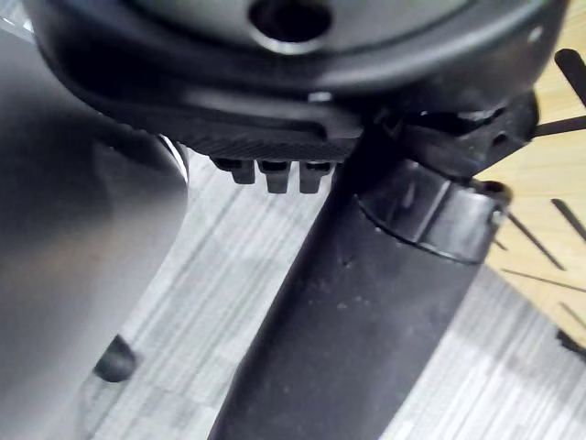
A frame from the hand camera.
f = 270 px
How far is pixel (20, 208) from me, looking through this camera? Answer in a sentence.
Pixel (20, 208) sits 8.7 cm from the camera.

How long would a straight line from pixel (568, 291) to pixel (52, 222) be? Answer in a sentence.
The distance separating pixel (568, 291) and pixel (52, 222) is roughly 82.6 cm.

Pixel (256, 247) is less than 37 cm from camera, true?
No

